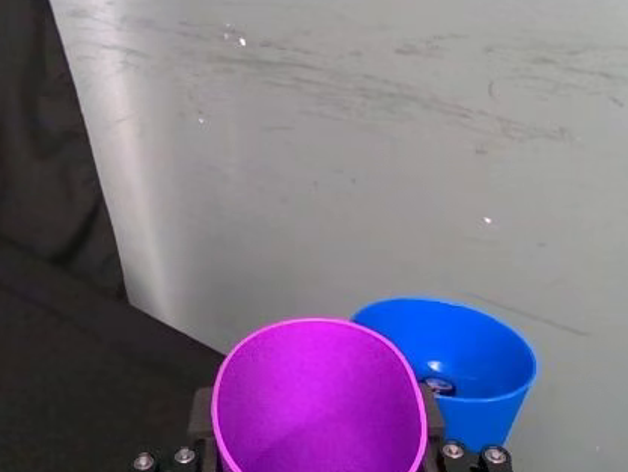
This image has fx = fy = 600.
### What is the depth value of point column 176, row 385, in centimetres? A rough figure will do. Just the number.
44

### What is the true 3D distance from point column 327, row 171 to point column 393, row 468, in centimetres? A rough figure will do. Just the number.
55

### Check whether the distance from the camera to point column 401, row 401 is below 28 cm. Yes or no?
Yes

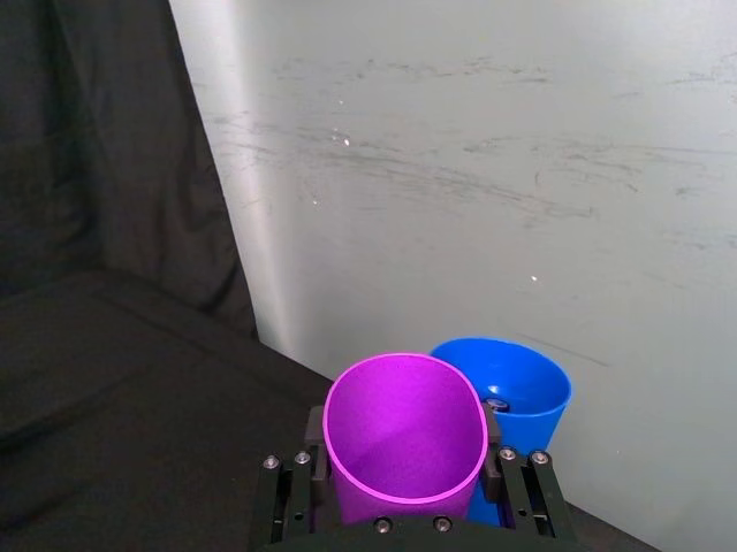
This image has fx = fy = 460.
### What is the depth value of point column 412, row 151, in centimetres? A rough figure will do. Just the number.
63

### What is the true 3D distance from point column 99, row 20 to point column 261, row 198, in centimetres? A rough figure will do. Just the number.
38

### Check whether the distance from the camera to point column 261, row 198 is below 200 cm. Yes or no?
Yes

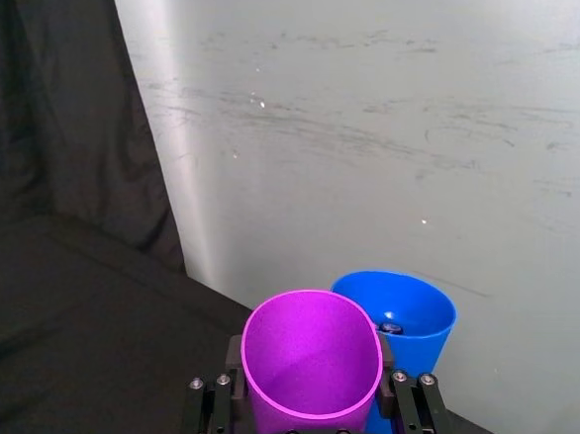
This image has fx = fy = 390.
### What is the depth value of point column 338, row 154, in centimetres? A rough figure will do. Just the number.
64

### What is the true 3D distance from point column 150, row 221 to point column 107, row 271, in centimetres? A rough figure will do. Just the number.
31

### Check whether the distance from the camera to point column 337, row 301 is below 32 cm. Yes or no?
Yes

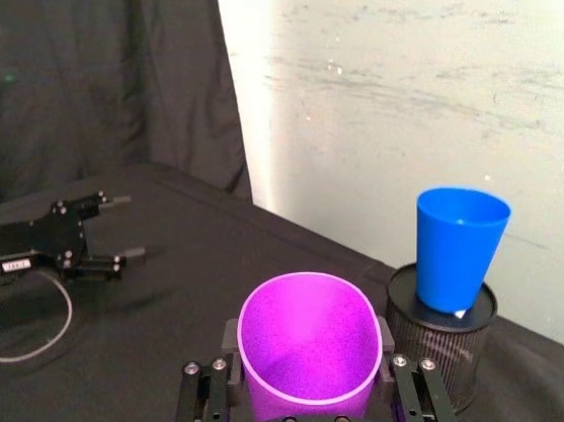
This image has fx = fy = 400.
### What is the depth value of point column 139, row 77, in centimetres? A rough figure will do. Just the number.
83

### What is the true 3D distance from point column 41, row 251 to point column 68, row 186, in centimetres? A rough figure will do. Just the number.
47

### Check whether the distance from the camera to point column 300, row 241 is below 40 cm. Yes or no?
No

